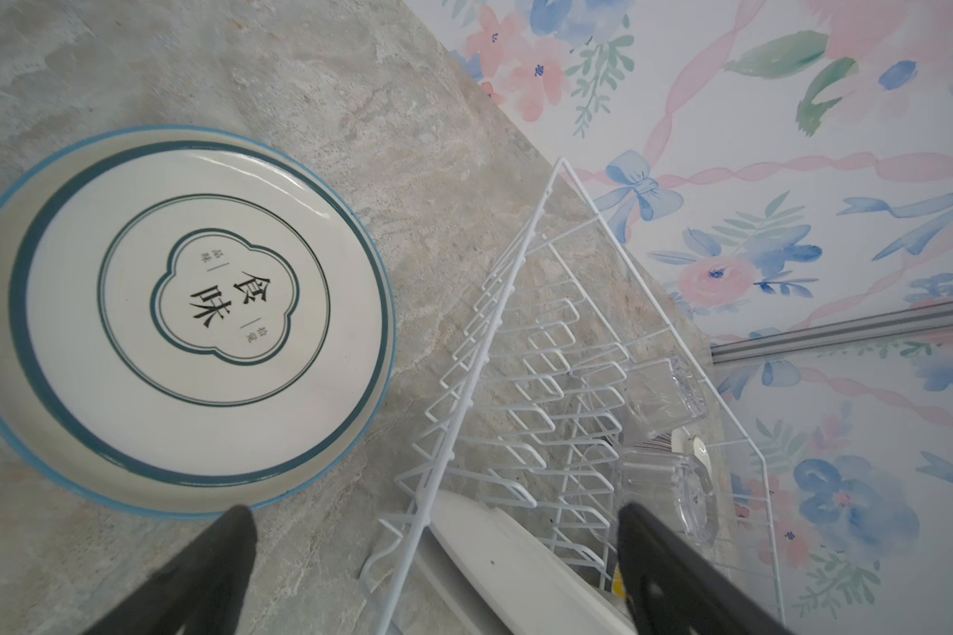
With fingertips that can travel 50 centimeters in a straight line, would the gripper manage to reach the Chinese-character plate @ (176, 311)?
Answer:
yes
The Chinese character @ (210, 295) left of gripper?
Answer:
yes
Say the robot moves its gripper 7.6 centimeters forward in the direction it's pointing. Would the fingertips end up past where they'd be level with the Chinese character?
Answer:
no
